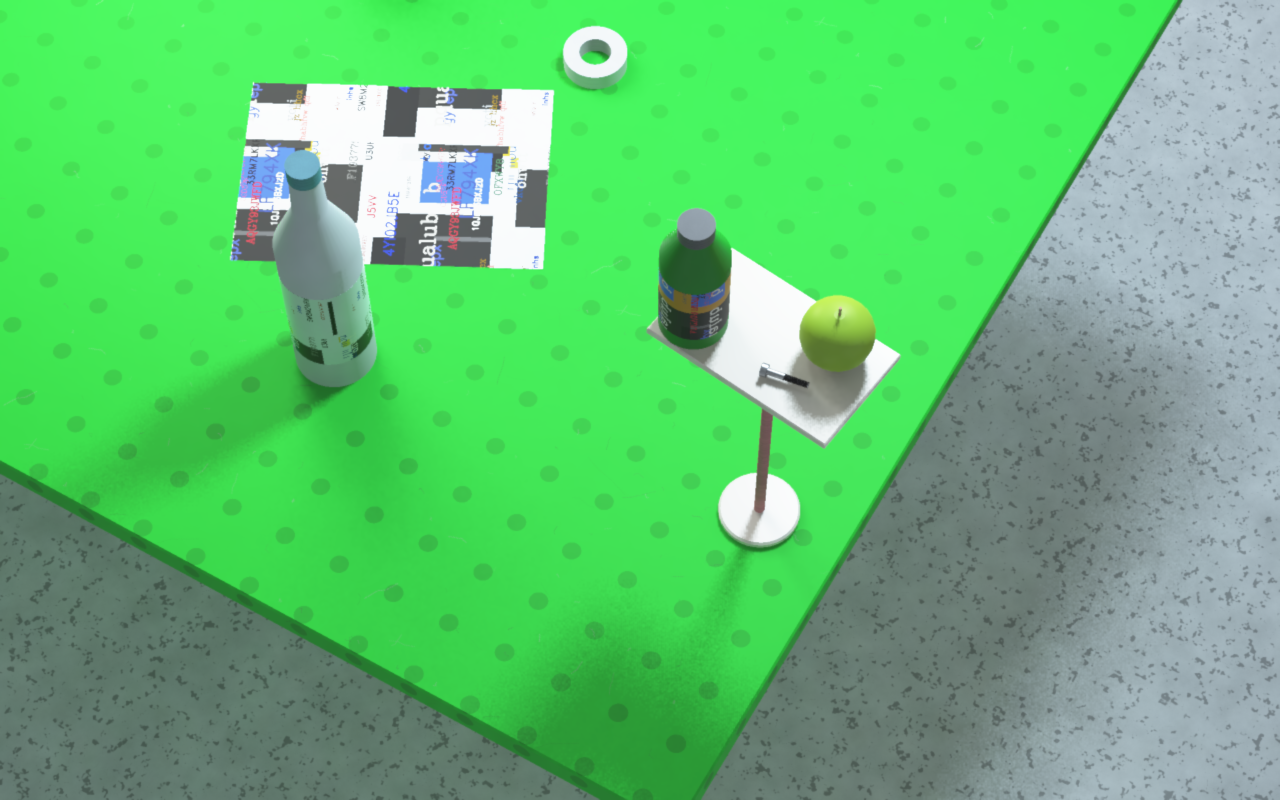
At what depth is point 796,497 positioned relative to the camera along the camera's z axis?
8.056 feet

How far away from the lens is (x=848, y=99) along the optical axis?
2688 mm

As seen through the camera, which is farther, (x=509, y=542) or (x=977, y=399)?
(x=977, y=399)

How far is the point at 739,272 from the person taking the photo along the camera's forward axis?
2.236m

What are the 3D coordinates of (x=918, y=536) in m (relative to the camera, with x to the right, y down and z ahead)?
(0.349, 0.171, 3.423)

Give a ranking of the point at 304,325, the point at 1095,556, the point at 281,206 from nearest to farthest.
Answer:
the point at 304,325 → the point at 281,206 → the point at 1095,556

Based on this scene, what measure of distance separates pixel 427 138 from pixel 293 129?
5.19 inches

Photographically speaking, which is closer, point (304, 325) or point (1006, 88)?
point (304, 325)

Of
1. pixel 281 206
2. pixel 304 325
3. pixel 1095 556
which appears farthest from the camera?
pixel 1095 556

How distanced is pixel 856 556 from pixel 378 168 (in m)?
1.017

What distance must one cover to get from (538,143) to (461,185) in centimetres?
8.9

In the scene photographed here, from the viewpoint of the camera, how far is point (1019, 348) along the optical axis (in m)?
3.563

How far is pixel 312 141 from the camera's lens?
266.1 cm

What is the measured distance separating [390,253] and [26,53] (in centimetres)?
44.2

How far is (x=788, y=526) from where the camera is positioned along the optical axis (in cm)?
244.0

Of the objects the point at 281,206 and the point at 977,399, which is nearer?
the point at 281,206

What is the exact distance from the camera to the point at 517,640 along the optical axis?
2392 millimetres

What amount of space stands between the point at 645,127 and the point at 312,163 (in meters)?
0.484

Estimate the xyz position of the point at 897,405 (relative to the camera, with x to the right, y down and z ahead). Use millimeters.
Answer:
(237, 5, 2512)

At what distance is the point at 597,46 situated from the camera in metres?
2.712

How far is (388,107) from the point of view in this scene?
8.800 feet

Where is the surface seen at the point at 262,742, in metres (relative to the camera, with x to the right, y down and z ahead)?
(-0.454, 0.412, 3.281)

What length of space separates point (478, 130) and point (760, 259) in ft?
1.020
